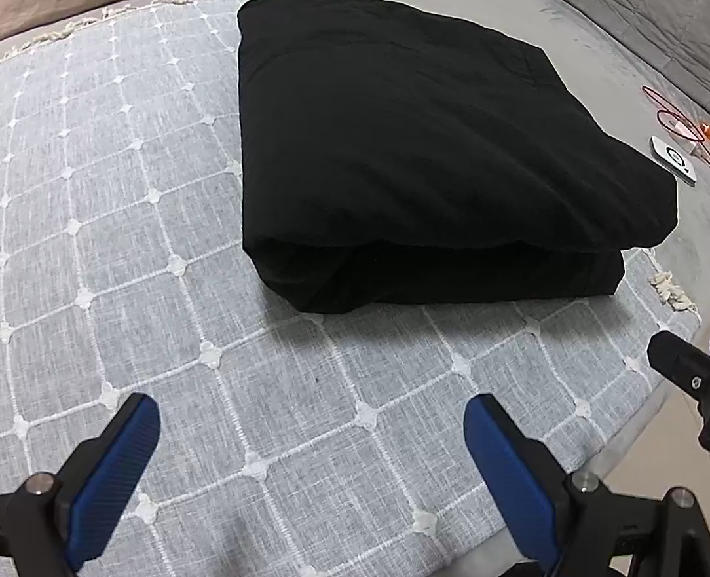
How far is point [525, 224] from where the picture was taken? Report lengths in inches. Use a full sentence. The distance from the camera to point [525, 224] is 7.7 in.
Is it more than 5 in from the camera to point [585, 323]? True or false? true
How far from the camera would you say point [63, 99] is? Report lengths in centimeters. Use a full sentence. Along the camera's viewing axis, point [63, 99] is 31.4 cm out.
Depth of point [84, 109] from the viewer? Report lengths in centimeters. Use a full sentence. Point [84, 109] has a depth from the camera of 30.7 cm.
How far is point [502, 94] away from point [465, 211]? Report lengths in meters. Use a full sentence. The distance from point [502, 94] to point [465, 211] is 0.117 m.
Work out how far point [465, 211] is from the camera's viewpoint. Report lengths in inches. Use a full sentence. In this image, the depth of point [465, 211] is roughly 7.5 in.
